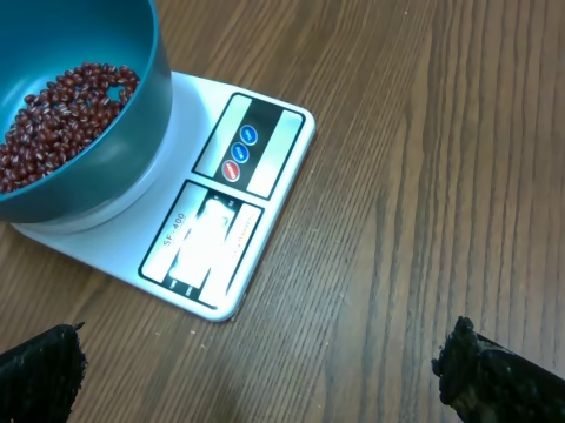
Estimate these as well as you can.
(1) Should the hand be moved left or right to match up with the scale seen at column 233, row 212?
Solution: Left
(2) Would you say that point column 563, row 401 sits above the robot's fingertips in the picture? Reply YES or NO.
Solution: NO
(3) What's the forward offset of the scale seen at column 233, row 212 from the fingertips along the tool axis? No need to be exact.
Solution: 6 inches
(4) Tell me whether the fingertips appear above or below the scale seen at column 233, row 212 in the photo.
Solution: Below
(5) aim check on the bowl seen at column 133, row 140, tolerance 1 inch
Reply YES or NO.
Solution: NO
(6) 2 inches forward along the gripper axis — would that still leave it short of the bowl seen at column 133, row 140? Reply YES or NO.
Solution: YES
